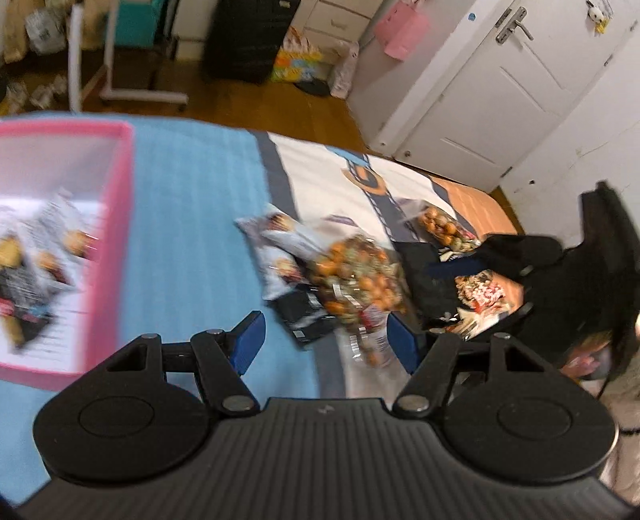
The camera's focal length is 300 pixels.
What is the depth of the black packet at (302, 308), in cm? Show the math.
True span ≈ 5.4 cm
Edge pixels: (290, 291), (321, 337)
Span in the image = √((321 - 290)² + (337 - 291)²) = 55 px
Distance = focal length · true span / span in the image = 300 · 5.4 / 55 = 29.5 cm
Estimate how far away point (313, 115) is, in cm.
137.7
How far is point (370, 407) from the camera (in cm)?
6.0
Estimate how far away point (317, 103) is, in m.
1.463
